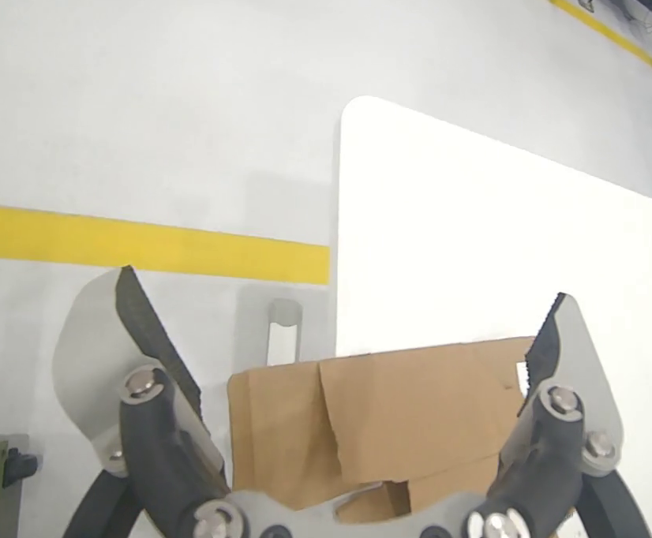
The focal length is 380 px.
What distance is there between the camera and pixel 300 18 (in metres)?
1.11

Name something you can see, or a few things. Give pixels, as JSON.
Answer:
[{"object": "carton", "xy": [399, 409]}]

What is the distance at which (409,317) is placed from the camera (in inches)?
10.06

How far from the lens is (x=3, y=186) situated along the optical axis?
0.75 meters

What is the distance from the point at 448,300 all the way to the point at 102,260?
0.73 meters

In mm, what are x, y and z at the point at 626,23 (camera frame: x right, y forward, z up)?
(1749, 1987, 1449)

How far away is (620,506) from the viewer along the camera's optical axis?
67mm

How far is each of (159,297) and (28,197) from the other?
0.31 meters

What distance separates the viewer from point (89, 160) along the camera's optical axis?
2.673 ft

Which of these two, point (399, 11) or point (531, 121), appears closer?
point (399, 11)

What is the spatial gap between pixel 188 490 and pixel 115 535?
0.02m

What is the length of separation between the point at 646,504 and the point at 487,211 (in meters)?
0.32

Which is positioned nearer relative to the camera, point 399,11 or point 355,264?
point 355,264

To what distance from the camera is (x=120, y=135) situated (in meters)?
0.85

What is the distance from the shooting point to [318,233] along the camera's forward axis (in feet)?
3.12

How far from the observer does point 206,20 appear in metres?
0.99

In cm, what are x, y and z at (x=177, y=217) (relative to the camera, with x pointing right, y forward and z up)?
(-31.9, 84.7, 11.1)

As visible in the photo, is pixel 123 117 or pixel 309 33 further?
pixel 309 33
